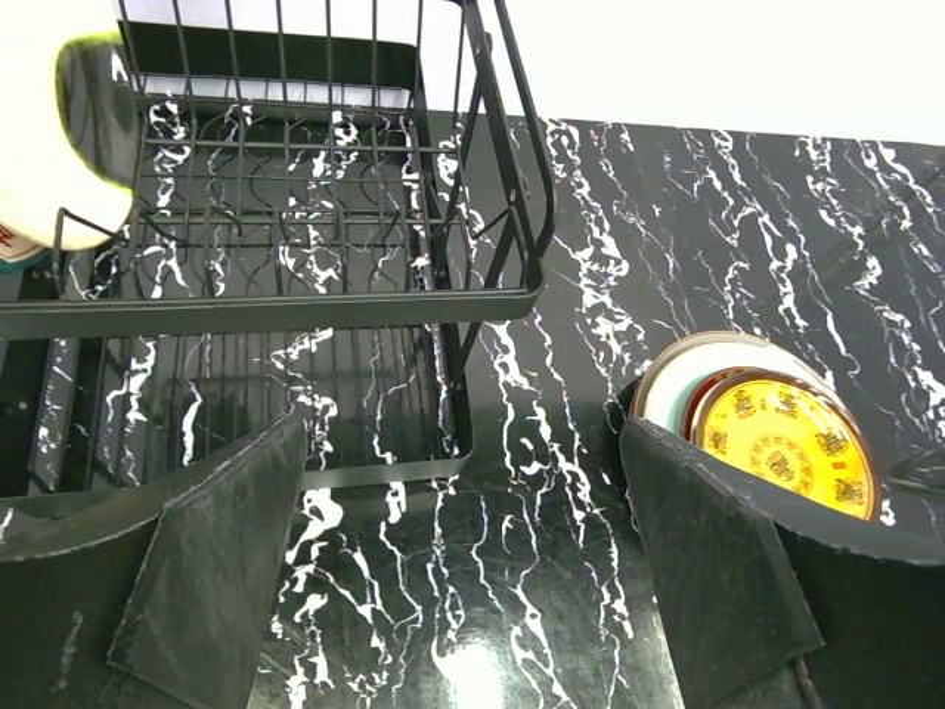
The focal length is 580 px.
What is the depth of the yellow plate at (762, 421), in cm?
45.4
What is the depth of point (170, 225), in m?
0.487
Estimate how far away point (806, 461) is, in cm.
44.7
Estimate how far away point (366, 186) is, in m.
0.549
